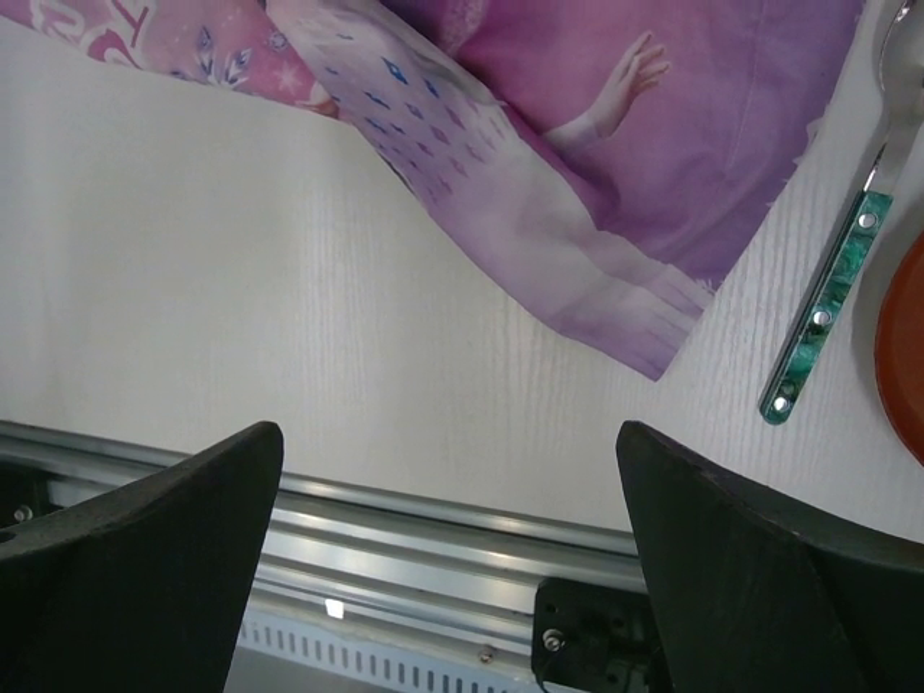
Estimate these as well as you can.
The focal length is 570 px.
Input: Suppose a sheet of paper hides the photo's left half. Would most of the orange plate @ (900, 338) be hidden?
Output: no
Input: Is the pixel column number of the green-handled spoon @ (903, 49) higher than that of the image's centre column?
Output: yes
Input: To lose sight of the orange plate @ (900, 338) as quickly as possible by panning, which way should the camera go, right or left?
Output: left
